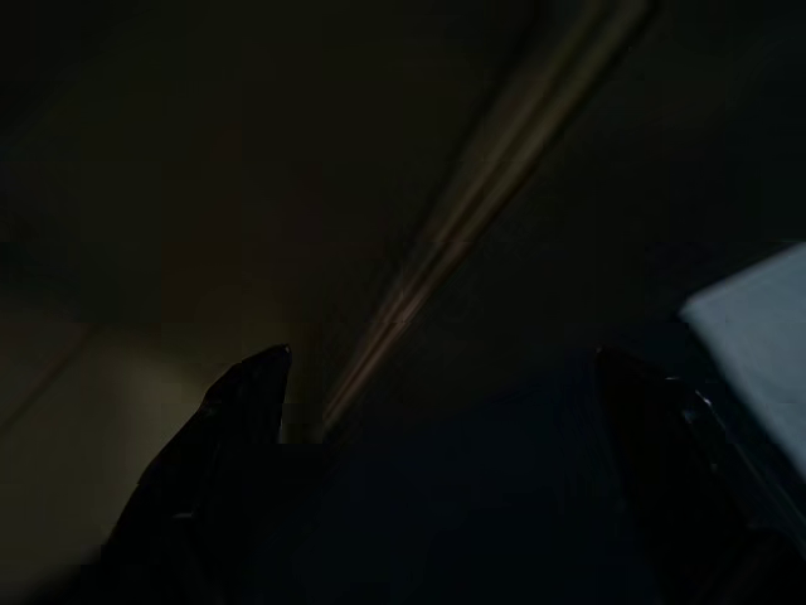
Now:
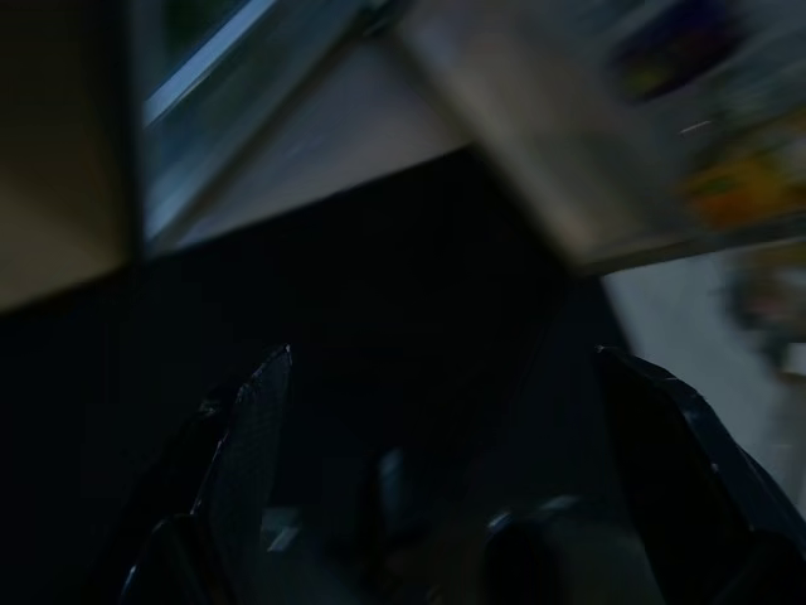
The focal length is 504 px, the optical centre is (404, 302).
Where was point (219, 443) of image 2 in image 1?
on the gripper
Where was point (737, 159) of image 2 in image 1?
out of view
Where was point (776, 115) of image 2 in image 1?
out of view
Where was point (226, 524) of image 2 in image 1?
on the gripper
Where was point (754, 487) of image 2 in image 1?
on the gripper
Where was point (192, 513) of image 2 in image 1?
on the gripper
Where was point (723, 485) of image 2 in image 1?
on the gripper
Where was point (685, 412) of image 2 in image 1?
on the gripper
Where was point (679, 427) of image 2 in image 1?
on the gripper
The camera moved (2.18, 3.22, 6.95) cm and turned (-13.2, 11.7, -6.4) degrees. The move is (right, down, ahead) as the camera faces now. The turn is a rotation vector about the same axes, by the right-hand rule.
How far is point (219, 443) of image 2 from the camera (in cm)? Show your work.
In image 1: it moves with the camera, so can't triangulate
Estimated depth ≈ 7.5 cm
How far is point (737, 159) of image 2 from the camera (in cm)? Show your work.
In image 1: out of view, so can't triangulate
Estimated depth ≈ 46.8 cm
